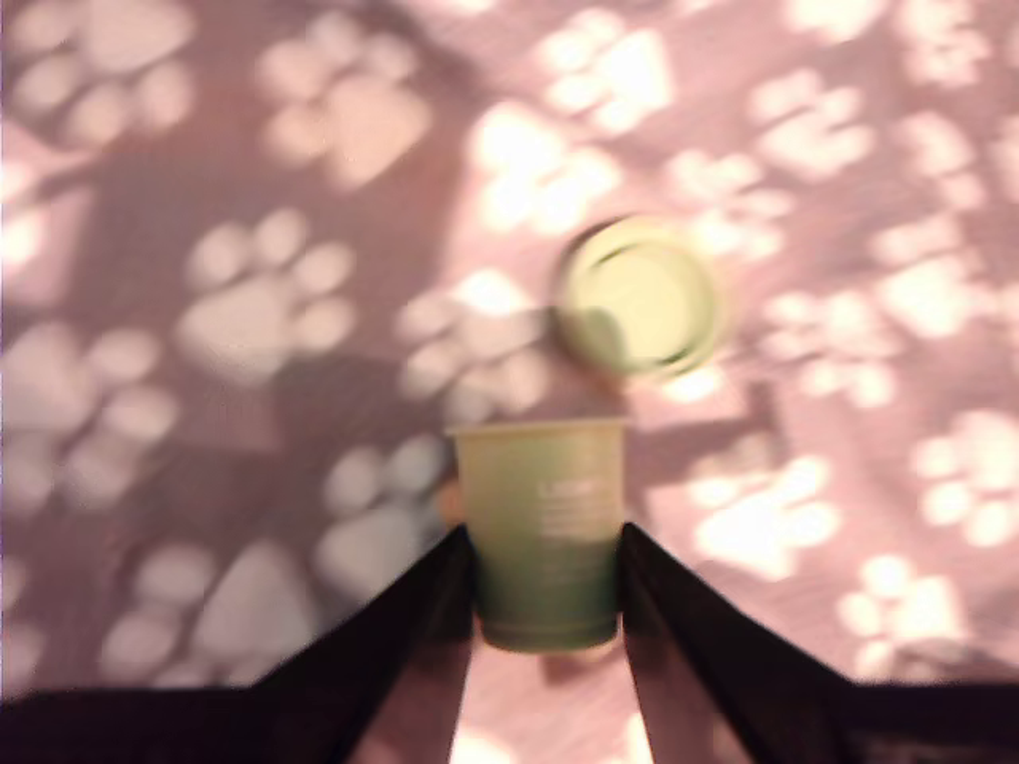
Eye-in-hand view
**Question:** The length of the capsule is what? Tell me briefly.
**Answer:** 3.6 centimetres end to end.

**Question:** I'm wondering whether the capsule is less wide than 1 centimetre.
**Answer:** no

**Question:** How much distance separates the camera from the capsule? Tell me briefly.
**Answer:** Around 11.1 centimetres.

**Question:** How far into the scene is the paw-print table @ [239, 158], counting from the camera? Tell me briefly.
**Answer:** I'd say 14.3 centimetres.

